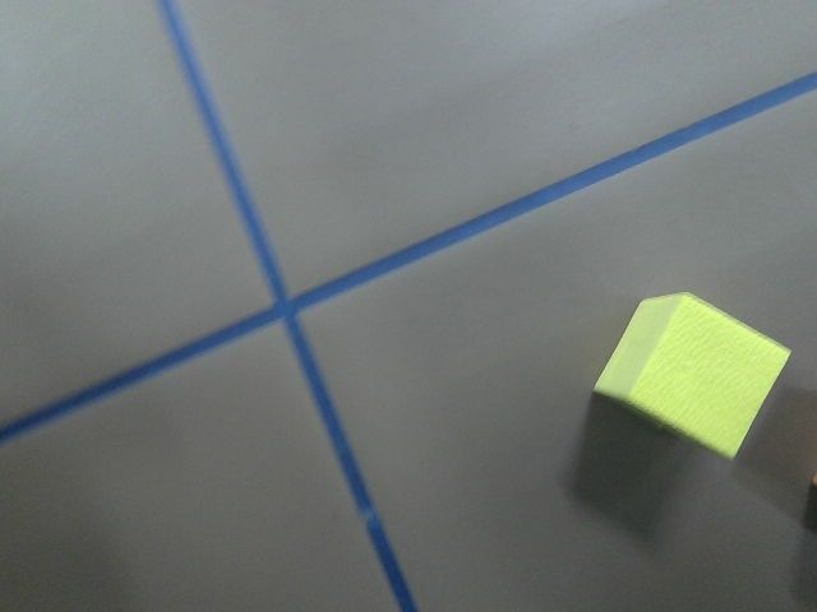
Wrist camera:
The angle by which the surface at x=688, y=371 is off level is 9 deg.
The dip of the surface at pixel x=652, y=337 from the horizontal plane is 89 deg.
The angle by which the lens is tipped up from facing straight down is 4 deg.
